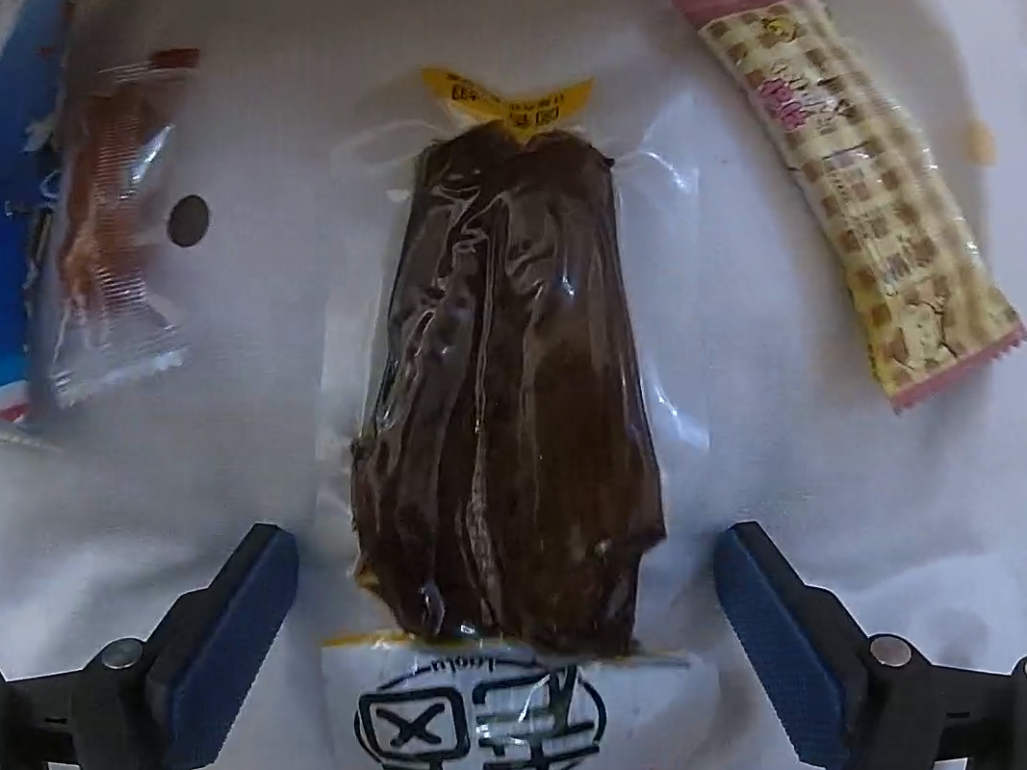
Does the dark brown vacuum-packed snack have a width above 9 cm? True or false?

false

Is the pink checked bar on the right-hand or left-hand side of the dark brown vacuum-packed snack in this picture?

right

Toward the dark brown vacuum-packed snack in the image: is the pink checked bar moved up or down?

down

